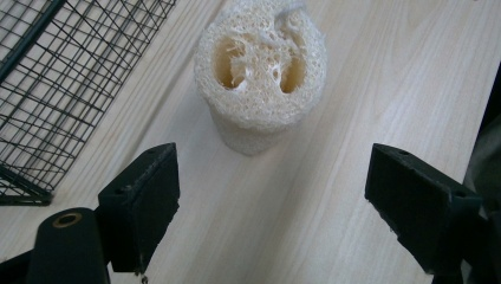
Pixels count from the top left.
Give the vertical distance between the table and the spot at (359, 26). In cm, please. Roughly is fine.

It's 0 centimetres up.

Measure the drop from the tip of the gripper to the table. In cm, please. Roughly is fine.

The tips are 7 centimetres up.

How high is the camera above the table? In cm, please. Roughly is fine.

The camera is at 18 centimetres.

